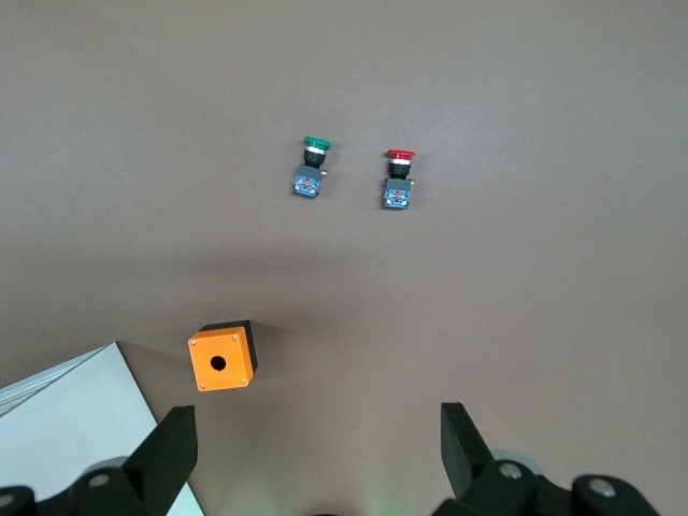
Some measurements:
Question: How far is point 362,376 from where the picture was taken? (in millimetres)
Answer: 643mm.

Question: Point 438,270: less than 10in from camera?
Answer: Nope.

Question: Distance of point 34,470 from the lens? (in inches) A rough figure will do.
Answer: 17in.

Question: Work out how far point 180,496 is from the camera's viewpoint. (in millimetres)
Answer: 655mm.

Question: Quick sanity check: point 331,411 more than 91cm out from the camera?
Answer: Nope.

